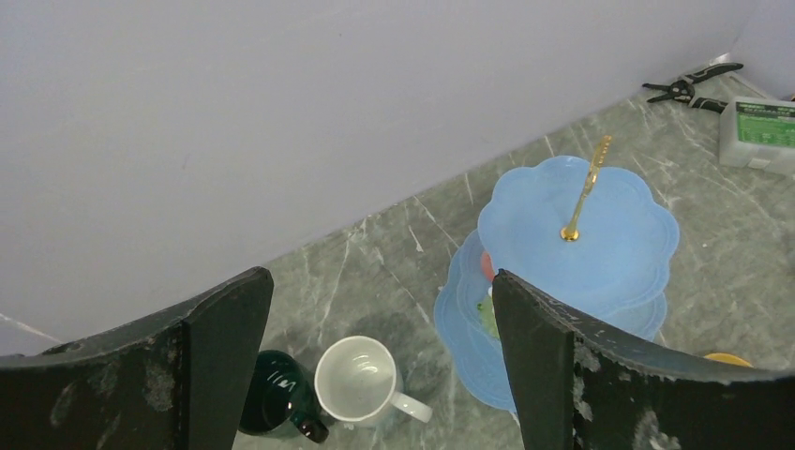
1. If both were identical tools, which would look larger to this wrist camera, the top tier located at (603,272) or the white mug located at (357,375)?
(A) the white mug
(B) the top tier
B
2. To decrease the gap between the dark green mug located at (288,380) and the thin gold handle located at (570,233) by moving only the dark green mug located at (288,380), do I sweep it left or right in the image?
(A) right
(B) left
A
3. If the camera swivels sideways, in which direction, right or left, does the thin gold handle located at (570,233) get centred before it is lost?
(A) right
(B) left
A
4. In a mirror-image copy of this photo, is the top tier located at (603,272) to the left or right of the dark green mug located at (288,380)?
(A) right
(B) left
B
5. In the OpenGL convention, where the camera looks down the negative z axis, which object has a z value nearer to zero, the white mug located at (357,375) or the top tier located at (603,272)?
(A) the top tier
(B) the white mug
A
